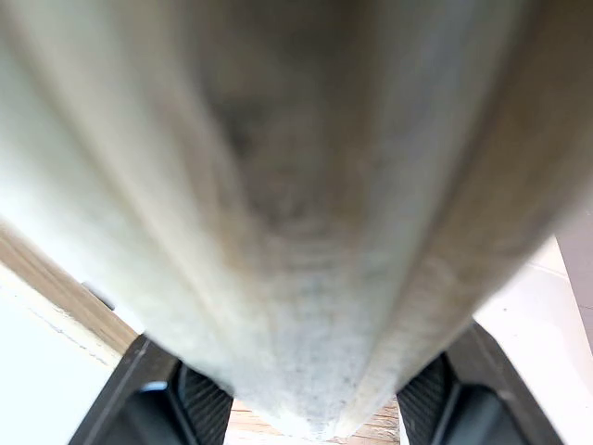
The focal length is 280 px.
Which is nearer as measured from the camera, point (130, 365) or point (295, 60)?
point (295, 60)

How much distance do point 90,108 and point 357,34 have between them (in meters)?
0.034

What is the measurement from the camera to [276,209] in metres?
0.040

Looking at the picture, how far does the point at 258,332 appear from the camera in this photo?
0.177ft

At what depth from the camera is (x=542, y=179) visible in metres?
0.038

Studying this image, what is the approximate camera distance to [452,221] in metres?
0.042

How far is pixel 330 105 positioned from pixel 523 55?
0.023 m

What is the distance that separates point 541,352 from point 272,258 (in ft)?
1.139

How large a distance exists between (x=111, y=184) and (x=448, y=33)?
1.81 inches

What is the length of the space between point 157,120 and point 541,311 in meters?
0.414

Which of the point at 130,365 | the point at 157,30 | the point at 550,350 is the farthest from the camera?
the point at 550,350

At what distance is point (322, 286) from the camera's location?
0.047 metres

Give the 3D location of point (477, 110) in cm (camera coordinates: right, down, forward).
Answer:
(2.2, -1.6, 3.5)

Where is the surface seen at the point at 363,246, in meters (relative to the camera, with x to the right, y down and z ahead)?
(0.009, 0.001, 0.043)

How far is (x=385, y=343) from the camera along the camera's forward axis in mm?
56

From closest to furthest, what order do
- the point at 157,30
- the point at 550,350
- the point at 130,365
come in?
the point at 157,30
the point at 130,365
the point at 550,350

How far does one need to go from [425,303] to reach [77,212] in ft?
0.190

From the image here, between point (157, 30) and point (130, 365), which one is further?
point (130, 365)

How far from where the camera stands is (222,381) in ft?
0.216

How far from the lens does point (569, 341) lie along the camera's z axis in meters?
0.281

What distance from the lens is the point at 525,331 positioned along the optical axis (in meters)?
0.297

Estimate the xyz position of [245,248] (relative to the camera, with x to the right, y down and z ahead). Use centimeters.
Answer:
(-0.9, 0.1, 4.4)

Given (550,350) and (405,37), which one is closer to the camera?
(405,37)
